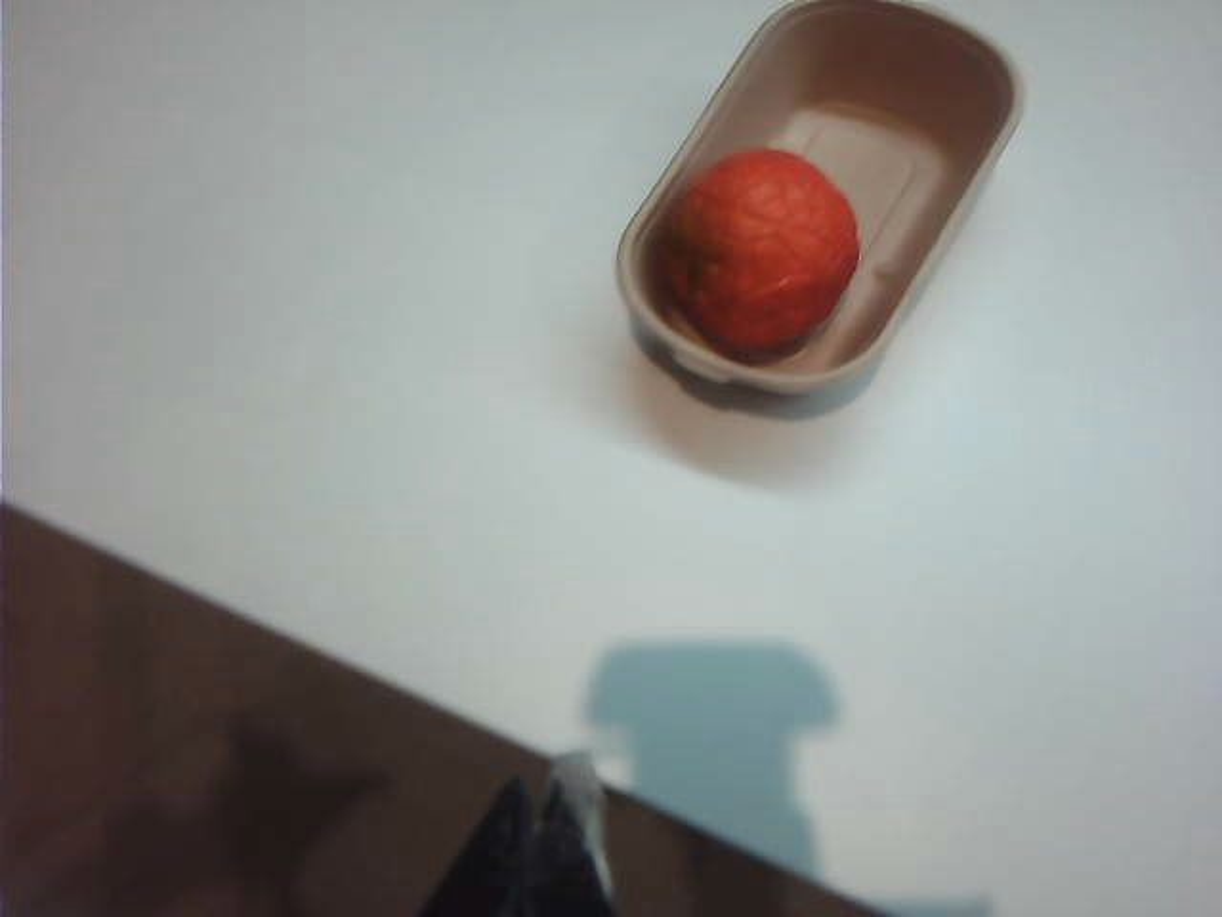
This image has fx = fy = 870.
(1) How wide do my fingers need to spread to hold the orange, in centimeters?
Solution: 7.3 cm
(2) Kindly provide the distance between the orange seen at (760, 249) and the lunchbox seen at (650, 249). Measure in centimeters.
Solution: 5.3 cm
